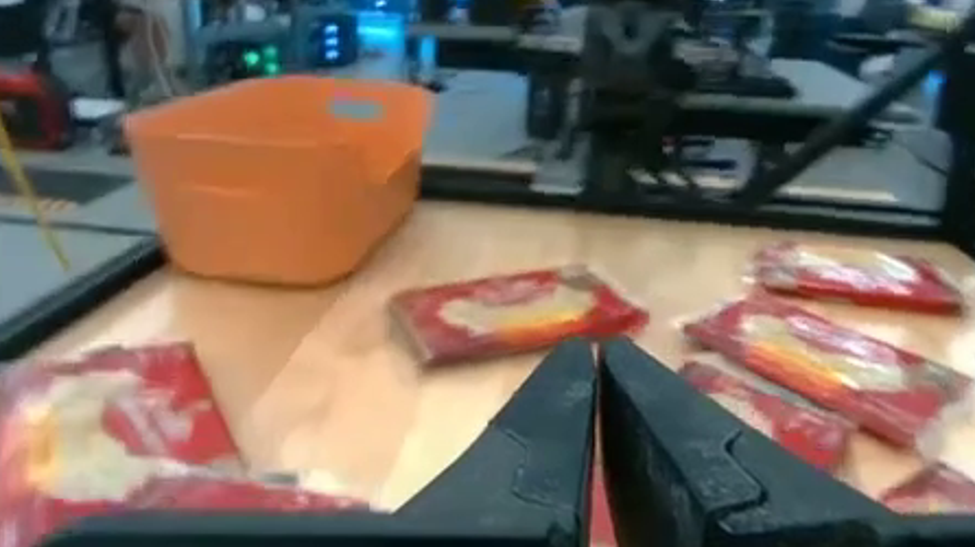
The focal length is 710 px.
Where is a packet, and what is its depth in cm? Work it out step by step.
Pixel: (893, 390)
Edges: (722, 306), (943, 417)
Size in pixels = sqrt((943 - 722)^2 + (417 - 306)^2) = 247 px
Real size ≈ 16.0 cm
Depth = focal length * real size / size in pixels = 710 * 16.0 / 247 = 46.0 cm
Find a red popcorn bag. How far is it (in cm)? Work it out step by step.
Pixel: (506, 313)
Edges: (403, 331), (621, 296)
Size in pixels = sqrt((621 - 403)^2 + (331 - 296)^2) = 221 px
Real size ≈ 16.4 cm
Depth = focal length * real size / size in pixels = 710 * 16.4 / 221 = 52.7 cm
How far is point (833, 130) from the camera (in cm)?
70.4
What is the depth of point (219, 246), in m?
0.514
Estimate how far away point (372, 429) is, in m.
0.390
